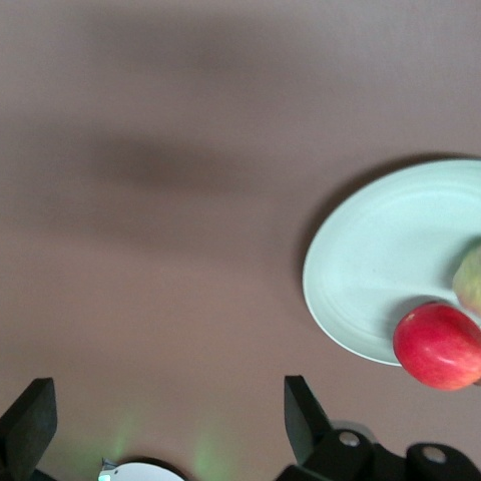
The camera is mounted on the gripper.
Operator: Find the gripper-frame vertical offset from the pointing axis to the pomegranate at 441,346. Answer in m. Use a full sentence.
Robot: For the arm to point straight at the pomegranate at 441,346, its up/down shift in the gripper's frame is 0.059 m down.
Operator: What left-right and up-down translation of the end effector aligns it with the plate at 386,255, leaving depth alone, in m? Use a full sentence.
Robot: In the wrist camera view, aligning the jaws with the plate at 386,255 takes a move of 0.201 m right and 0.021 m up.
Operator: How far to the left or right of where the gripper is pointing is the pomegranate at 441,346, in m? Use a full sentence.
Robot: The left/right gap between the gripper fingers and the pomegranate at 441,346 measures 0.240 m right.
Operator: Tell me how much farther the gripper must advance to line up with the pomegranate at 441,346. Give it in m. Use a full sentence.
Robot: In the gripper's forward direction, the gap from the tips to the pomegranate at 441,346 measures 0.185 m.
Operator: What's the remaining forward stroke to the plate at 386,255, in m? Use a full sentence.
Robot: Measured along the approach axis, the fingertips are short of the plate at 386,255 by 0.220 m.
